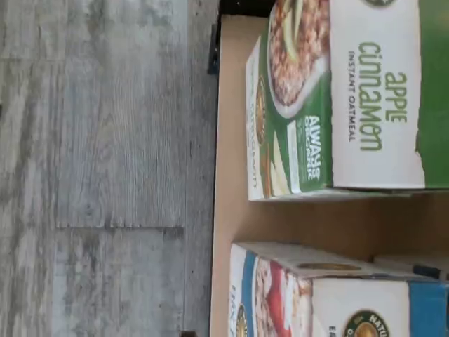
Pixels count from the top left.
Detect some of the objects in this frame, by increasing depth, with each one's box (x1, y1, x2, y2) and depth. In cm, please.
1. green oatmeal box: [246, 0, 449, 200]; 18.3 cm
2. brown cardboard box: [210, 16, 449, 337]; 38.4 cm

